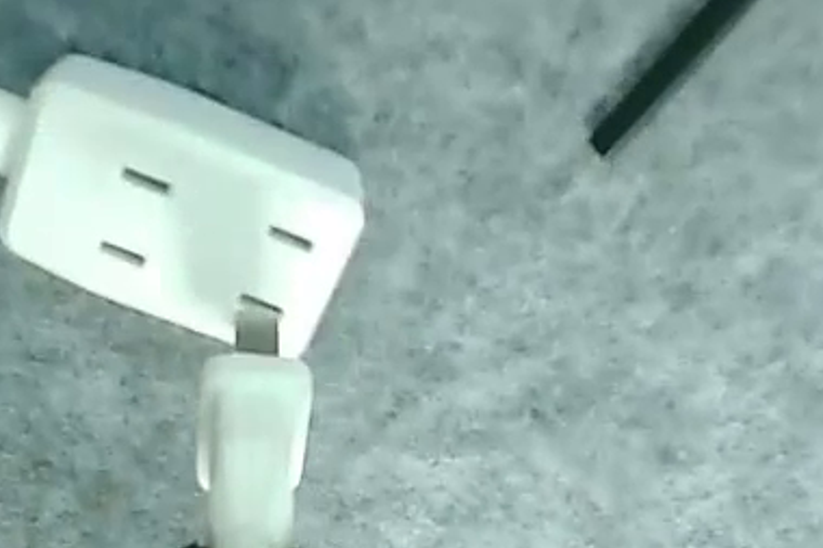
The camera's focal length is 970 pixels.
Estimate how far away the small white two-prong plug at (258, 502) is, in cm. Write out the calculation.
Physical size ≈ 1.1 cm
Endpoints: (207, 497), (293, 507)
Apparent size = sqrt((293 - 207)^2 + (507 - 497)^2) = 87 px
Depth = focal length * physical size / apparent size = 970 * 1.1 / 87 = 12.3 cm
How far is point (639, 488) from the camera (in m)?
0.19
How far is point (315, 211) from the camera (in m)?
0.14
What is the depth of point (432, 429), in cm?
18.4
